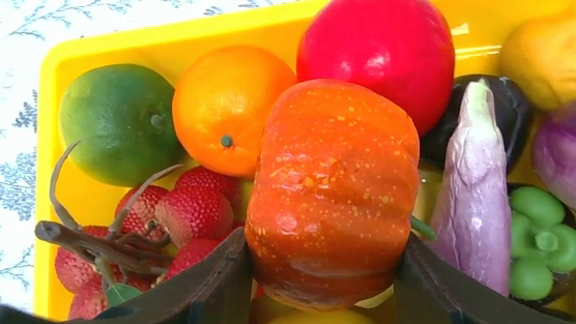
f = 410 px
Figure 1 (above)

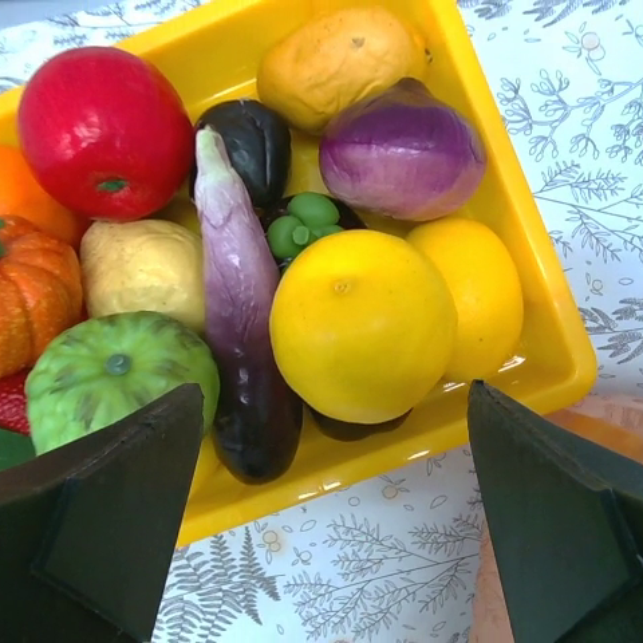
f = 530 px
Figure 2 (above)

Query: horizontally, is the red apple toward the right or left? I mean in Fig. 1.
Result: right
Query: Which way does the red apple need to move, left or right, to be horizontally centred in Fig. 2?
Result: right
